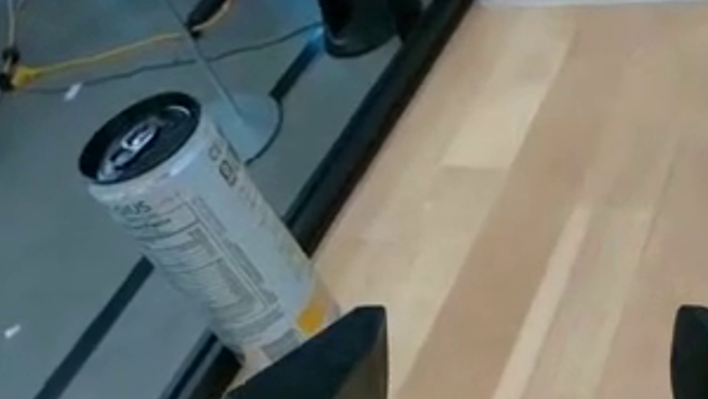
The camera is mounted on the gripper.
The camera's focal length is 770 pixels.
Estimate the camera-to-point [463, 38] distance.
22.5 inches

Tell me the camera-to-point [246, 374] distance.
15.6 inches

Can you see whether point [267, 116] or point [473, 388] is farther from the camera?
Point [267, 116]

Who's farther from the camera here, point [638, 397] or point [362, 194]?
Point [362, 194]

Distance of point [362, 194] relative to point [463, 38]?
6.4 inches

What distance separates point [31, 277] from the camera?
83.7 inches

